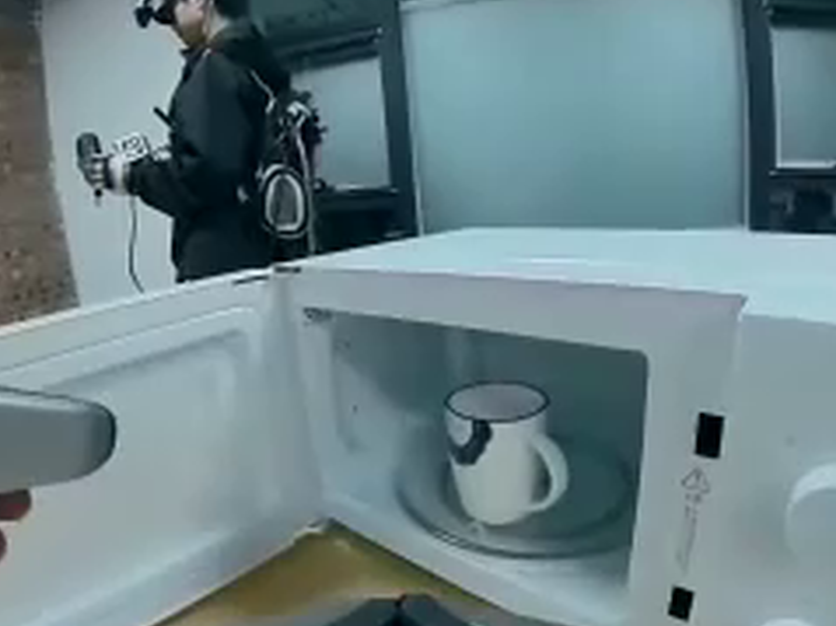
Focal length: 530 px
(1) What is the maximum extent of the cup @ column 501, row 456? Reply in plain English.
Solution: End to end, the cup @ column 501, row 456 spans about 4.2 inches.
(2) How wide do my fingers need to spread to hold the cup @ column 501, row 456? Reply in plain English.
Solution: The width across the cup @ column 501, row 456 works out to 3.0 inches.
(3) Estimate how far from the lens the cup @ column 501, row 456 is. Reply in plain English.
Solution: By my estimate, the cup @ column 501, row 456 is 14.2 inches from the camera.
